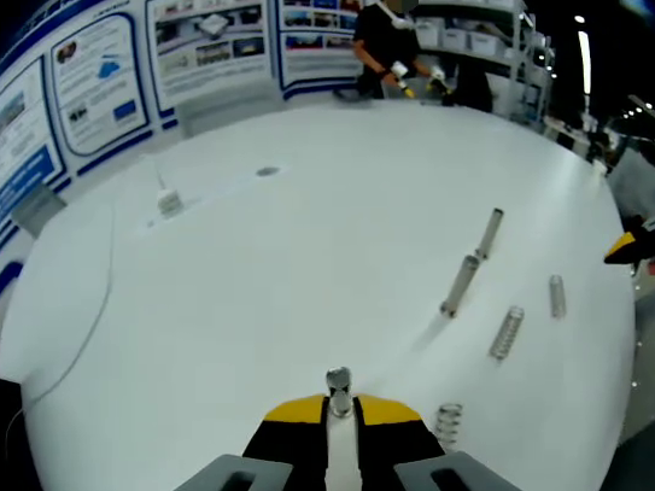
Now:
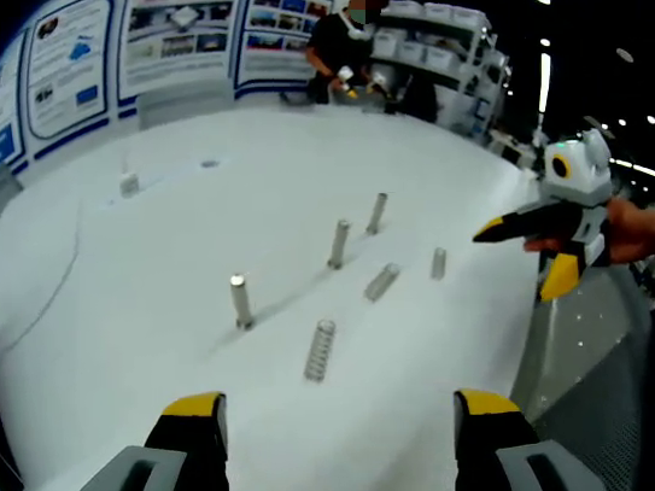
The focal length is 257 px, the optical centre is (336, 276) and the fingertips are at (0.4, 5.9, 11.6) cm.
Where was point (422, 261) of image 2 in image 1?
[538, 293]
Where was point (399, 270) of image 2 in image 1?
[523, 313]
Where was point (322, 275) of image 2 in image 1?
[435, 327]
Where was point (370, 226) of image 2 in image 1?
[480, 250]
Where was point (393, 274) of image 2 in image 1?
[518, 319]
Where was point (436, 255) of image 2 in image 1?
[551, 284]
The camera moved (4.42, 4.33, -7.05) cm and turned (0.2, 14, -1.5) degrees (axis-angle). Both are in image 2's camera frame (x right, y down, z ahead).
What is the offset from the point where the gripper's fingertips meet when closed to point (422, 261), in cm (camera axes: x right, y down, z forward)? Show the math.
Same point in image 1: (538, 293)
Lens distortion: too large to triangulate
Depth by eye ≈ 32.1 cm
Right of the camera ≈ 11.3 cm
Down from the camera ≈ -2.0 cm
From the fingertips = (right, down, depth) - fingertips = (11.3, -2.0, 32.1) - (0.4, 5.9, 11.6) = (10.9, -7.9, 20.5) cm
Between the fingers? no
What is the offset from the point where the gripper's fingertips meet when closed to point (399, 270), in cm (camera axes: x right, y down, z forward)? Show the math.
Same point in image 1: (523, 313)
Lens distortion: too large to triangulate
Depth by eye ≈ 29.8 cm
Right of the camera ≈ 7.5 cm
Down from the camera ≈ -0.7 cm
From the fingertips = (right, down, depth) - fingertips = (7.5, -0.7, 29.8) - (0.4, 5.9, 11.6) = (7.1, -6.6, 18.2) cm
Between the fingers? no
